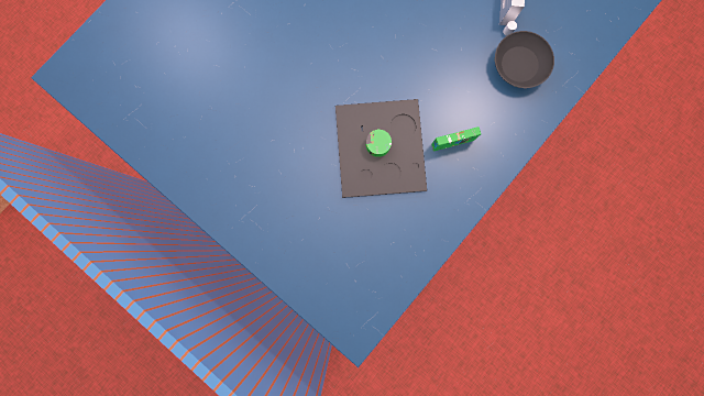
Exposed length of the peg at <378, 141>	2.8 centimetres
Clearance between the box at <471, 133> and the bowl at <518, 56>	11.9 centimetres
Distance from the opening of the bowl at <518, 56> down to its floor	2.5 centimetres
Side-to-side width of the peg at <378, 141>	5.0 centimetres
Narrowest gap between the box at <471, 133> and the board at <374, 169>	1.9 centimetres
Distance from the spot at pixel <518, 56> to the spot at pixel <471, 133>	21.8 centimetres
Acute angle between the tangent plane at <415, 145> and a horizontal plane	0 degrees
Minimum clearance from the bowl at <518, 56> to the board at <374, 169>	16.8 centimetres
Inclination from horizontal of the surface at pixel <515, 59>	0 degrees
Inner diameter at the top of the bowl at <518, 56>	11.7 centimetres
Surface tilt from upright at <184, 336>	0 degrees
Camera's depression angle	84 degrees
